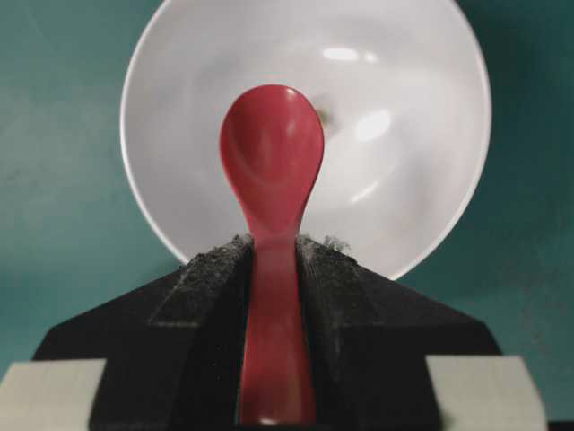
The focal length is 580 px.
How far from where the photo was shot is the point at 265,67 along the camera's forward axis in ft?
0.938

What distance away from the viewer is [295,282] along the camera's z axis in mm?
155

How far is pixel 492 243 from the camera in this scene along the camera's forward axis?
0.281 meters

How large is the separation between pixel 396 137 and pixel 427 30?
0.050 m

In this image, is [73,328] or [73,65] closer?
[73,328]

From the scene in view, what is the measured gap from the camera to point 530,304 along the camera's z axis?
278 mm

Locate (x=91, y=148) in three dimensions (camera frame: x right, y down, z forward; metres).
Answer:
(-0.109, -0.043, 0.331)

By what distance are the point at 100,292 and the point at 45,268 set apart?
3.9cm

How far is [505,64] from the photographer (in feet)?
0.905

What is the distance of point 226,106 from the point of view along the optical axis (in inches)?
11.16

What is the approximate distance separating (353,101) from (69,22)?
6.77 inches

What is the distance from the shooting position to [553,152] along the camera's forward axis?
0.896 feet

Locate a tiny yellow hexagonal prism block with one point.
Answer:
[324, 116]

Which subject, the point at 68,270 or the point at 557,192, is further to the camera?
the point at 68,270

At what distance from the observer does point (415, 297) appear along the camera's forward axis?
0.102m

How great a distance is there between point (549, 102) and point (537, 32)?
0.033 m

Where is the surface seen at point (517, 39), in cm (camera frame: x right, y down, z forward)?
(11.0, -8.7, 27.4)
